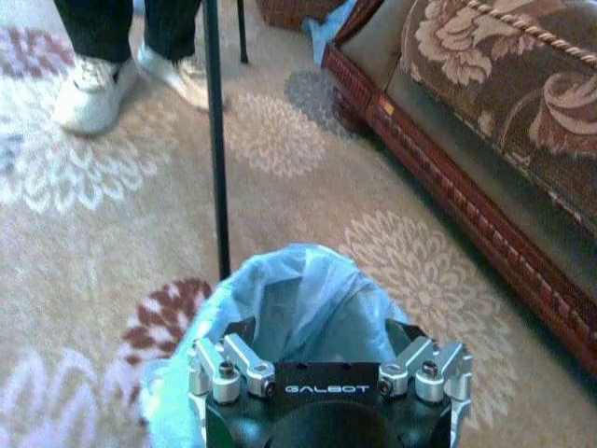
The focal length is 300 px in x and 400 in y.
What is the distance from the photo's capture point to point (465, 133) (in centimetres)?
71.7

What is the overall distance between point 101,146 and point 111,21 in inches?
8.35

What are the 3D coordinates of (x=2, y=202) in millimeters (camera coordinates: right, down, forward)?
(-526, -37, 532)

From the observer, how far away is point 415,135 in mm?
820

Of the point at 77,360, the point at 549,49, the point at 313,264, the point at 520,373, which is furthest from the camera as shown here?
the point at 520,373

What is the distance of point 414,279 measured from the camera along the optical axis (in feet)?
2.411

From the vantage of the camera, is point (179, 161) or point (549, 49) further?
point (179, 161)

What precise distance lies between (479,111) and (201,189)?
0.607 metres

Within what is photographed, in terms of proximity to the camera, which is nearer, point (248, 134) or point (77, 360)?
point (77, 360)

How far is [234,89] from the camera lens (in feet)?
3.234

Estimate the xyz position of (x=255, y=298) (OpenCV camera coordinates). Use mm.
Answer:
(-42, 46, 275)

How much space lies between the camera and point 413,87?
0.800 meters

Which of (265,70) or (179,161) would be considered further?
(265,70)

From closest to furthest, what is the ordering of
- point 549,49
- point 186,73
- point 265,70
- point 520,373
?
1. point 549,49
2. point 520,373
3. point 186,73
4. point 265,70

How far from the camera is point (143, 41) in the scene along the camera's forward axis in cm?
88.9

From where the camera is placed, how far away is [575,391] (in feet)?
2.194

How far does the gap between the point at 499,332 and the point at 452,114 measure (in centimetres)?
40.4

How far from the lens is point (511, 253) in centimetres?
67.8

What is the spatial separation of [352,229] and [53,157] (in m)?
0.665

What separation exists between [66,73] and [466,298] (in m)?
1.103

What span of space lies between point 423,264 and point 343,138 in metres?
0.416

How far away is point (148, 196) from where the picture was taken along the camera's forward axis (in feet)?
2.087

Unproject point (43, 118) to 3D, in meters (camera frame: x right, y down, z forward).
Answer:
(-0.574, -0.187, 0.671)
